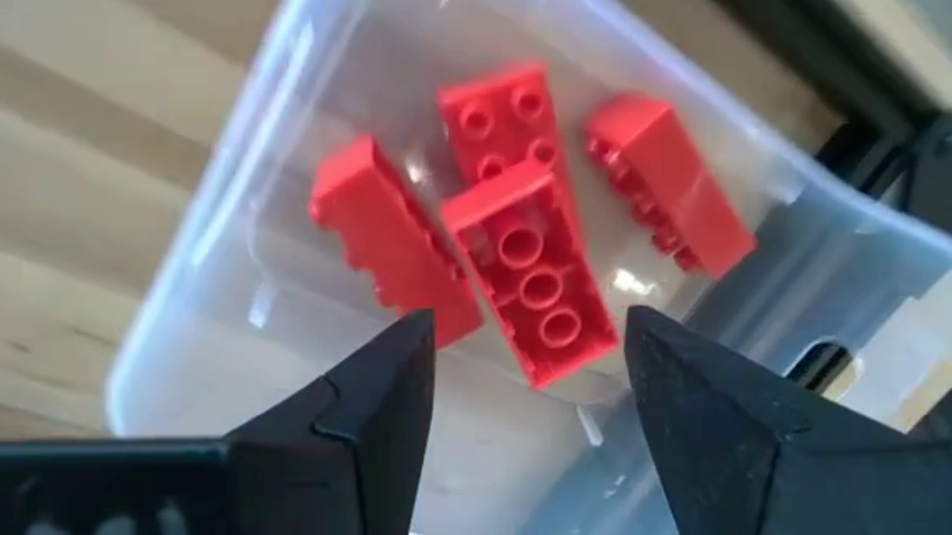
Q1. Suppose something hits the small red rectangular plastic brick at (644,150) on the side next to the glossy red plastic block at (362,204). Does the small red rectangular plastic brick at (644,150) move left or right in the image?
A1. right

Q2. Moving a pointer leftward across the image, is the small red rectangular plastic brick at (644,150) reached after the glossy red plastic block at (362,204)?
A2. no

